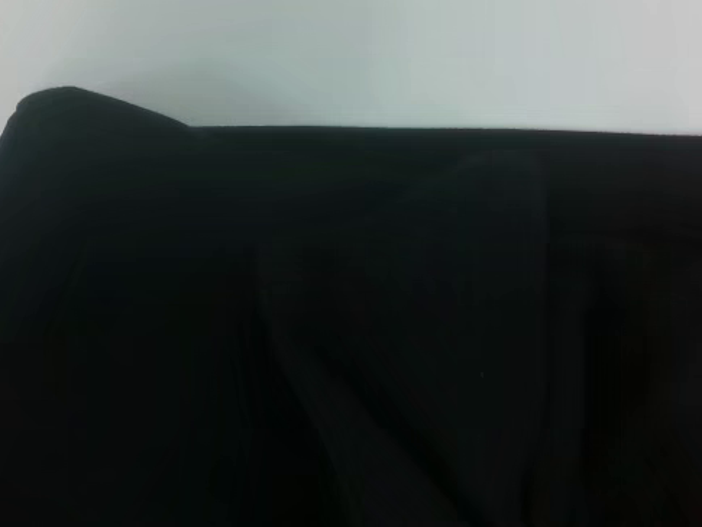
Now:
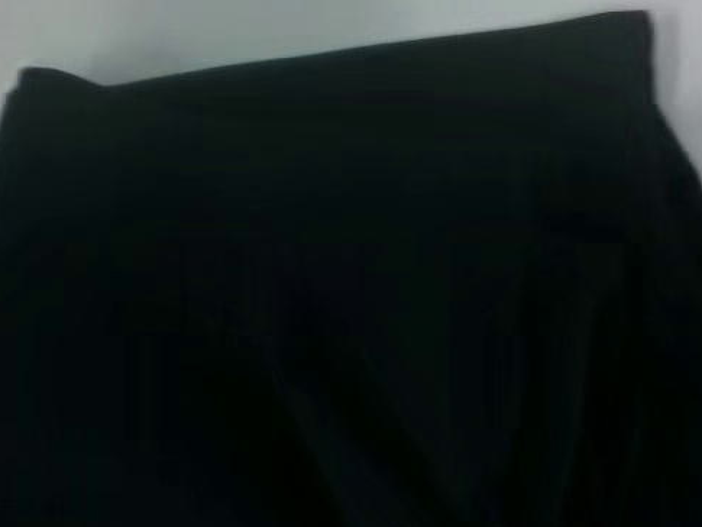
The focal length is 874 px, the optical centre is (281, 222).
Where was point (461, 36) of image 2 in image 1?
[620, 139]
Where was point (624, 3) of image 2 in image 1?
out of view
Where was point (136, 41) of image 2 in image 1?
[224, 88]
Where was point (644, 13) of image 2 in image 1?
out of view
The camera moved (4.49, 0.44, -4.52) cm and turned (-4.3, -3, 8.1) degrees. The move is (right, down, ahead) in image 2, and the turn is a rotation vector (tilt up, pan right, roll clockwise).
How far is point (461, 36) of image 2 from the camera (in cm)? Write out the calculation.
In image 1: (620, 139)
Lens distortion: small
With the camera's turn undone = (620, 139) rotated by (4.3, 3, -8.1) degrees = (658, 18)
Disparity in x = 658 - 461 = 197 px
Pixels from centre = 658 - 281 = 377 px
Depth = (focal length * move right - pixels from centre * move ahead) / disparity = (874 * 4.49 - 377 * (-4.52)) / 197 = (3924.26 - (-1704.04)) / 197 = 5628.3 / 197 = 28.6 cm
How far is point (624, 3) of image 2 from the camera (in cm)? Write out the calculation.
In image 1: out of view, so can't triangulate
Depth by eye ≈ 26.8 cm
